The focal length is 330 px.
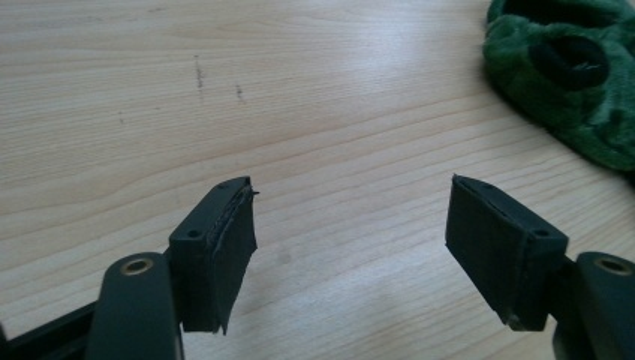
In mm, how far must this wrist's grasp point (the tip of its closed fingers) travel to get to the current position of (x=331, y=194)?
44

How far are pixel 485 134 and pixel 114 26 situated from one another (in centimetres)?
24.3

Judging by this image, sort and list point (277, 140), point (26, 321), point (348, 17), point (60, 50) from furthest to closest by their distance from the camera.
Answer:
point (348, 17)
point (60, 50)
point (277, 140)
point (26, 321)

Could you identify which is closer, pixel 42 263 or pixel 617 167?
pixel 42 263

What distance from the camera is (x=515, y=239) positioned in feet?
0.233

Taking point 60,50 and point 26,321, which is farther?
point 60,50

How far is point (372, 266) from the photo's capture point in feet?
0.459

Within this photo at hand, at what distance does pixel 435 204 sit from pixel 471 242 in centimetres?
7.1

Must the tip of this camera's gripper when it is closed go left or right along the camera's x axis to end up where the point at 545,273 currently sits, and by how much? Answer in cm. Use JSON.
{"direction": "right", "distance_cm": 3.9}

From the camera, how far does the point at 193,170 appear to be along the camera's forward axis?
0.158 meters

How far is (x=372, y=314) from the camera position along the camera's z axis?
0.425ft

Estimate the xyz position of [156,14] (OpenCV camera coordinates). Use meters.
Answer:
(-0.110, -0.114, 0.221)

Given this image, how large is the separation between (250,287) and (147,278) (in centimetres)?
7.6

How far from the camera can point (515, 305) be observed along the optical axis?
0.072 meters

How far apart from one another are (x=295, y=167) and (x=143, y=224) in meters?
0.074

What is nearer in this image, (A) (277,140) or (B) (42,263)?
(B) (42,263)

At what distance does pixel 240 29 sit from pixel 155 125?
0.093 metres

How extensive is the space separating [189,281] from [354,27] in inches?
8.46

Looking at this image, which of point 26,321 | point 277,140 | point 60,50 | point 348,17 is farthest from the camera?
point 348,17

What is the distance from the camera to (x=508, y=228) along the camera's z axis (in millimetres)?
74

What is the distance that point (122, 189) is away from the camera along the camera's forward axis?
5.90 inches

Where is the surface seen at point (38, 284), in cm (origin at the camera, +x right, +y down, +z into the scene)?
(-10.9, 4.1, 12.6)

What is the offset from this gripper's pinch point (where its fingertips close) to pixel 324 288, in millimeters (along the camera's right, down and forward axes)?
(-7, 37, 20)

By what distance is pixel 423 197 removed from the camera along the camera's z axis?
16.0 centimetres

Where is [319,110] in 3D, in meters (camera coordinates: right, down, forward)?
(0.001, -0.040, 0.186)

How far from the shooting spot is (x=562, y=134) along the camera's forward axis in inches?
7.30

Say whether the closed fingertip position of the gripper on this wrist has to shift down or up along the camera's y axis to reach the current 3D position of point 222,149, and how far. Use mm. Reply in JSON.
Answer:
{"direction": "up", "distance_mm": 23}
